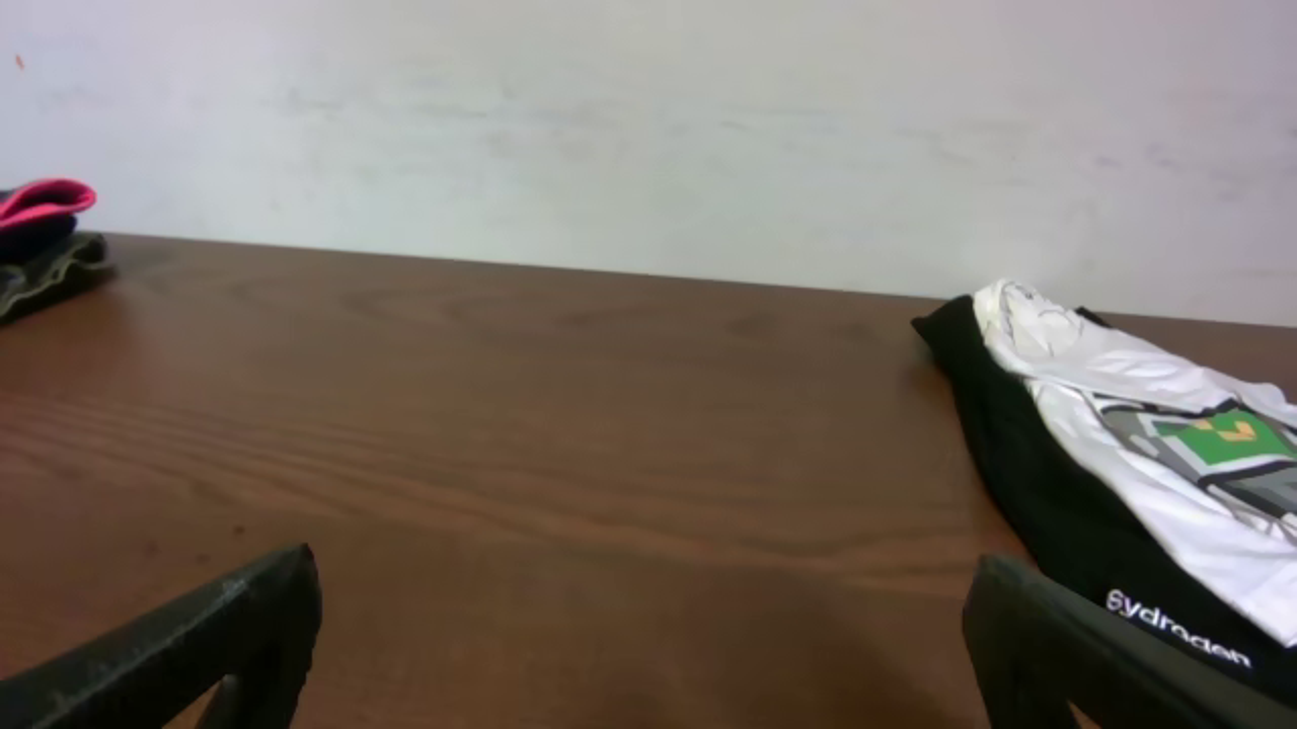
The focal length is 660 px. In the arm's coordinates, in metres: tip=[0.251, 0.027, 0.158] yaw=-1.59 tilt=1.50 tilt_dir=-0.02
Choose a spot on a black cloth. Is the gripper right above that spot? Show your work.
Black cloth: at (1091, 545)
Going straight down, the gripper lands: below the picture
Offset right in the picture ~ 0.210 m
Offset up in the picture ~ 0.167 m
Picture right, in the arm's axes = (cos(yaw), sin(yaw)) = (cos(-1.59), sin(-1.59)) = (-0.019, -1.000)
Picture up, in the arm's axes = (-sin(yaw), cos(yaw)) = (1.000, -0.019)
Move = offset right * picture right + offset up * picture up = 0.210 * (-0.019, -1.000) + 0.167 * (1.000, -0.019) = (0.163, -0.213) m
Target = tip + move = (0.251, 0.027) + (0.163, -0.213) = (0.414, -0.186) m
Length of the move = sqrt(0.163**2 + (-0.213)**2) = 0.268 m
Lined up (within 0.02 m)? 0.268 >= 0.02, so no
